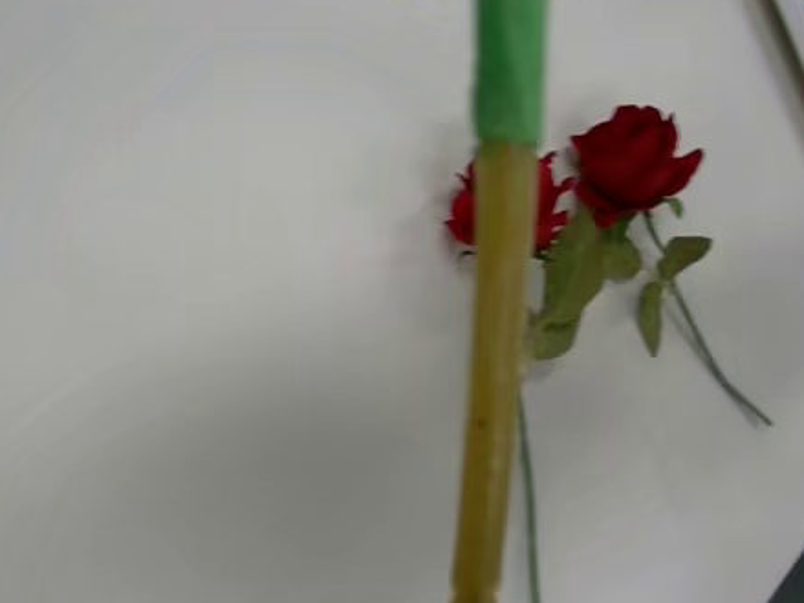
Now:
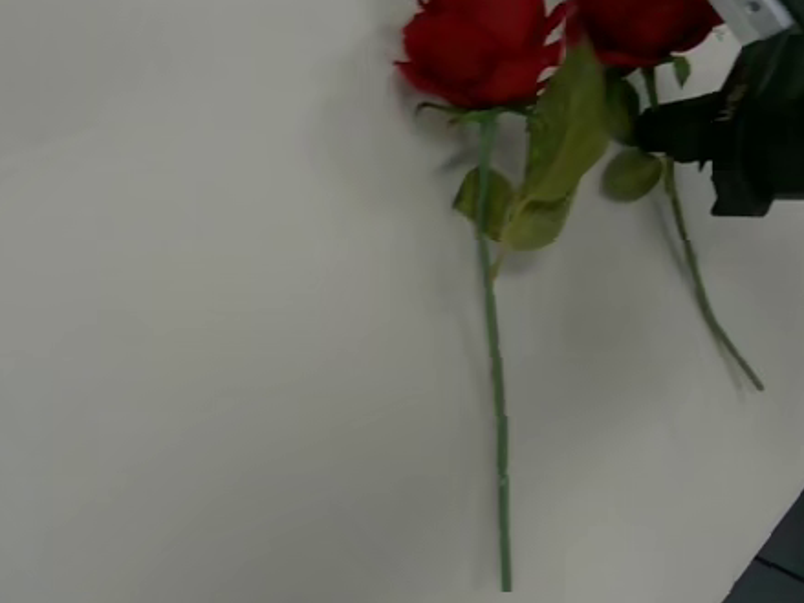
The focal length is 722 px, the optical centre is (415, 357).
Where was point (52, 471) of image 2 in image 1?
[202, 528]
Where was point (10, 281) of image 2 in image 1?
[178, 388]
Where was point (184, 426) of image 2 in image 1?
[293, 496]
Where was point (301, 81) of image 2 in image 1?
[375, 239]
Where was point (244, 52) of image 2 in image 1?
[336, 220]
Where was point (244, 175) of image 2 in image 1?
[336, 308]
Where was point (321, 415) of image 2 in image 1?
[391, 489]
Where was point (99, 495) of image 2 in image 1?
[233, 547]
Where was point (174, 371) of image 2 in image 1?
[287, 454]
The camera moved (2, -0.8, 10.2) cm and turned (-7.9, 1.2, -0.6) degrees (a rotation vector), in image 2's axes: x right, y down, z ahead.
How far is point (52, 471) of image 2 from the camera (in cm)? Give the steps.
In image 1: (202, 528)
Lens distortion: small
Without the rotation = (202, 528) rotated by (7.9, -1.2, 0.6) degrees = (189, 424)
Shift in x = 189 - 52 = 137 px
Pixels from centre = 189 - 415 = -226 px
Depth = (focal length * move right - pixels from centre * move ahead) / shift = (722 * 2 - (-226) * 10.2) / 137 = (1444 - (-2305.2)) / 137 = 3749.2 / 137 = 27.4 cm
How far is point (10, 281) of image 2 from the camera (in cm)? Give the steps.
In image 1: (178, 388)
Lens distortion: small
Without the rotation = (178, 388) rotated by (7.9, -1.2, 0.6) degrees = (160, 285)
Shift in x = 160 - 10 = 150 px
Pixels from centre = 160 - 415 = -255 px
Depth = (focal length * move right - pixels from centre * move ahead) / shift = (722 * 2 - (-255) * 10.2) / 150 = (1444 - (-2601)) / 150 = 4045 / 150 = 27.0 cm
